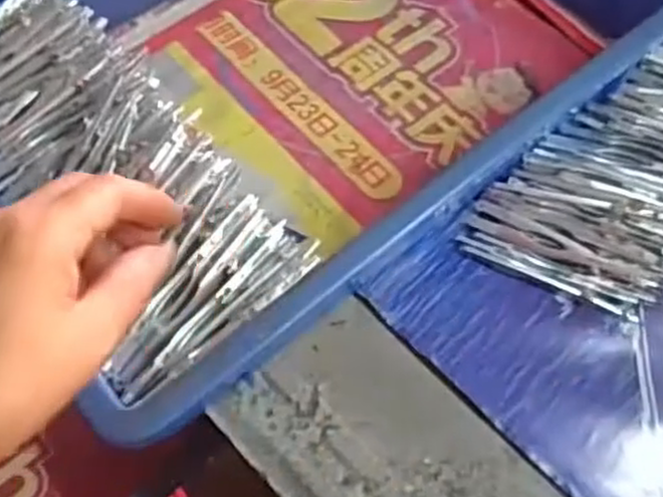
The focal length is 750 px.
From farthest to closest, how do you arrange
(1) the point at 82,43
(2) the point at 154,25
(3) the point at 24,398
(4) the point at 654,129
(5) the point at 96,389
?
(2) the point at 154,25, (4) the point at 654,129, (1) the point at 82,43, (5) the point at 96,389, (3) the point at 24,398

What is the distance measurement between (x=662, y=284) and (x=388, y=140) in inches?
7.20

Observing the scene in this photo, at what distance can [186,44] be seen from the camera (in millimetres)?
510

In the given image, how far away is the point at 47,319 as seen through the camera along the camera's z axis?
0.269 metres

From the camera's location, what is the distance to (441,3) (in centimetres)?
53.3

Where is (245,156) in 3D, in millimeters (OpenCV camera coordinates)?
(-54, -59, 468)

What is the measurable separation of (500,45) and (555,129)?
0.080m

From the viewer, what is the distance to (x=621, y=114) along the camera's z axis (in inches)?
18.78

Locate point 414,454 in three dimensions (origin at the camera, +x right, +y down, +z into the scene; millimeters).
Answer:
(42, 102, 393)

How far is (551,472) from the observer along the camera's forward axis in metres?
0.388

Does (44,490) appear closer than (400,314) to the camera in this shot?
No

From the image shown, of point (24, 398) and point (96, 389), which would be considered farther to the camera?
point (96, 389)

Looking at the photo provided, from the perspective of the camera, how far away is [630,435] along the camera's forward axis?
396 millimetres

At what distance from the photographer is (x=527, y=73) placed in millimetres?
503

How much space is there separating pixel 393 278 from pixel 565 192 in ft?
0.390

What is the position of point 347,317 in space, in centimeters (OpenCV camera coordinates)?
(0.9, 3.7, 42.5)

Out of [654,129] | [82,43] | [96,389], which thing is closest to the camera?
[96,389]

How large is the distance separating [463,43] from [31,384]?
371mm

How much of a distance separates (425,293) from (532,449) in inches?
3.85

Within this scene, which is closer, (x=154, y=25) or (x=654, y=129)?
(x=654, y=129)

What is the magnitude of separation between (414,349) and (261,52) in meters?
0.231

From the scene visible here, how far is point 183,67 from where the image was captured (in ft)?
1.626

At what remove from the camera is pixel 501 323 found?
427 millimetres
